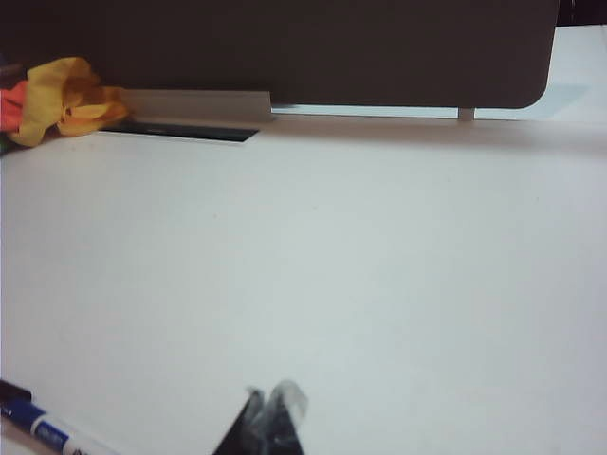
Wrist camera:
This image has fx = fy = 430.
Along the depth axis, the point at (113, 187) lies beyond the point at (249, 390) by 32.0 cm.
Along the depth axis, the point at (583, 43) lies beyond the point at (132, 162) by 28.1 cm.
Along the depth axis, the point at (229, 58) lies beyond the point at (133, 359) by 43.7 cm.
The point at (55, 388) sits 30.8 cm from the camera.
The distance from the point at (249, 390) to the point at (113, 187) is 42.9 cm.
